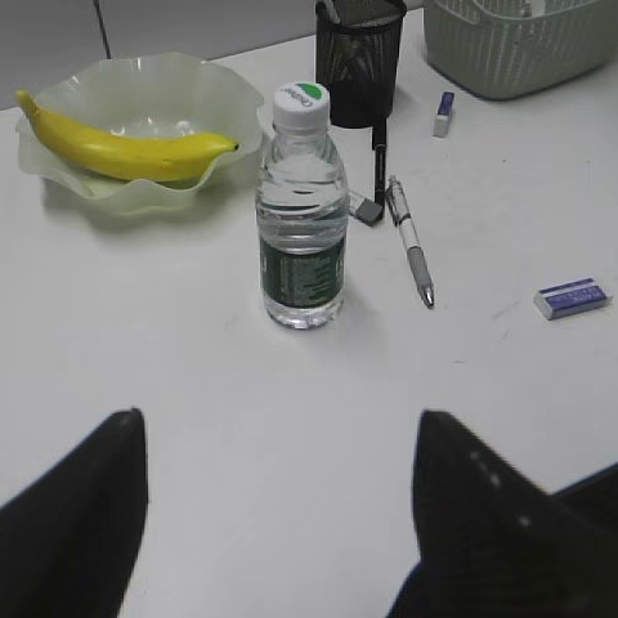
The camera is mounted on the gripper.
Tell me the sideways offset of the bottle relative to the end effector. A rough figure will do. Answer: right by 19 mm
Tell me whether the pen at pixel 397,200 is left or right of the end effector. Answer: right
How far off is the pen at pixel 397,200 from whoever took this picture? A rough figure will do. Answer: 529 mm
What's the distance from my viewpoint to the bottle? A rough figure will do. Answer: 368 mm
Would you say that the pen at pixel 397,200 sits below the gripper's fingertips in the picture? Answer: no
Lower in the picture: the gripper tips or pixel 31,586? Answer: pixel 31,586
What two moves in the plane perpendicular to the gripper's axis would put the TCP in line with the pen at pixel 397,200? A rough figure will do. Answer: right by 106 mm / down by 51 mm
